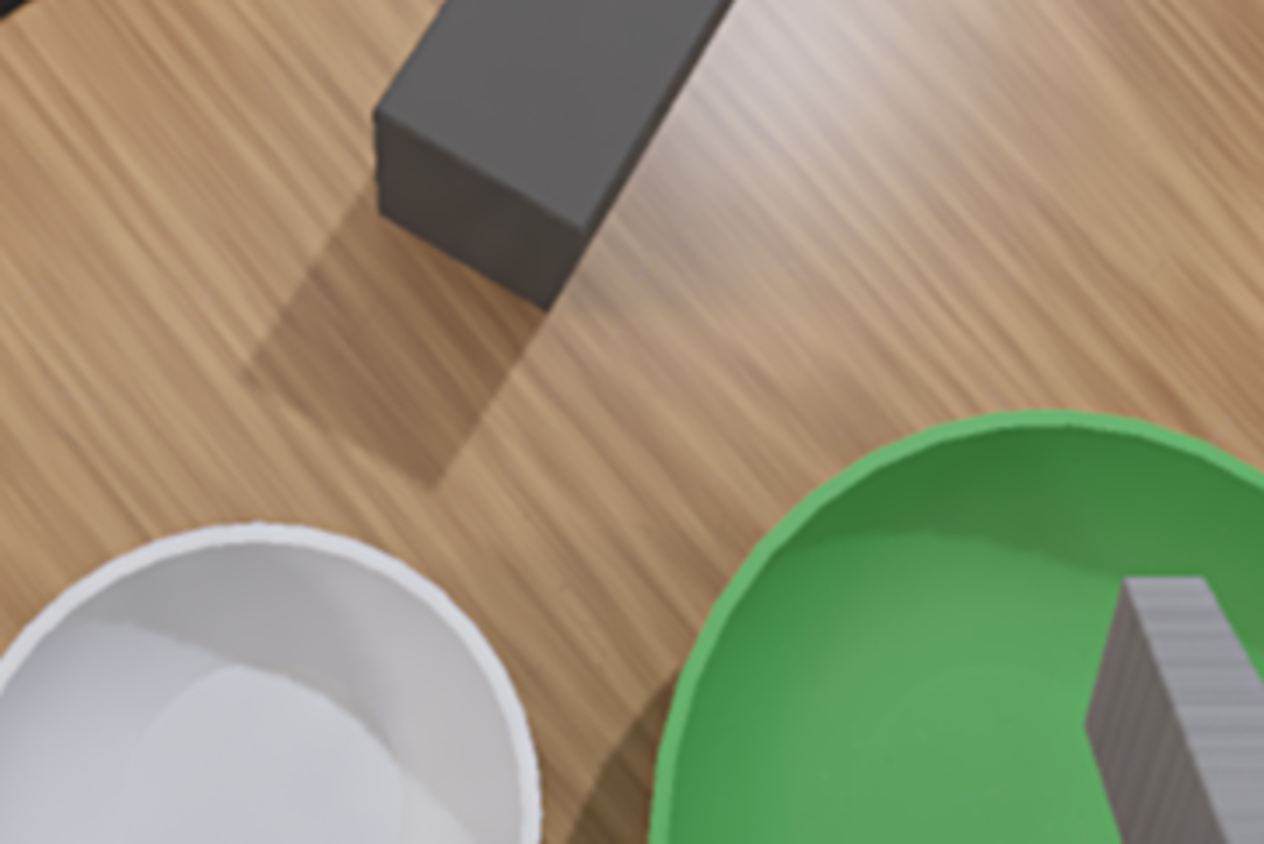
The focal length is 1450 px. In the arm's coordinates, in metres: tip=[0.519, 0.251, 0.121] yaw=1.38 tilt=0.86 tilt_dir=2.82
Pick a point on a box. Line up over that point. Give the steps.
Box: pixel (593, 1)
Where the gripper would land if it went straight down: (460, 653)
Gap right in the image ~ 0.021 m
Gap up in the image ~ 0.115 m
Image right, in the arm's axes = (cos(yaw), sin(yaw)) = (cos(1.38), sin(1.38)) = (0.190, 0.982)
Image up, in the arm's axes = (-sin(yaw), cos(yaw)) = (-0.982, 0.190)
Move = gap right * image right + gap up * image up = 0.021 * (0.190, 0.982) + 0.115 * (-0.982, 0.190) = (-0.109, 0.042) m
New position = tip + move = (0.519, 0.251) + (-0.109, 0.042) = (0.410, 0.293) m
Length of the move = sqrt((-0.109)**2 + 0.042**2) = 0.117 m
Already lined up (within 0.02 m)? 0.117 >= 0.02, so no
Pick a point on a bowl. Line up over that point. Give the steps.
Bowl: pixel (236, 835)
Where the gripper would land if it went straight down: (460, 653)
Gap right in the image ~ -0.041 m
Gap up in the image ~ -0.033 m
Image right, in the arm's axes = (cos(yaw), sin(yaw)) = (cos(1.38), sin(1.38)) = (0.190, 0.982)
Image up, in the arm's axes = (-sin(yaw), cos(yaw)) = (-0.982, 0.190)
Move = gap right * image right + gap up * image up = -0.041 * (0.190, 0.982) + (-0.033) * (-0.982, 0.190) = (0.025, -0.047) m
New position = tip + move = (0.519, 0.251) + (0.025, -0.047) = (0.544, 0.204) m
Length of the move = sqrt(0.025**2 + (-0.047)**2) = 0.053 m
Already lined up (within 0.02 m)? 0.053 >= 0.02, so no
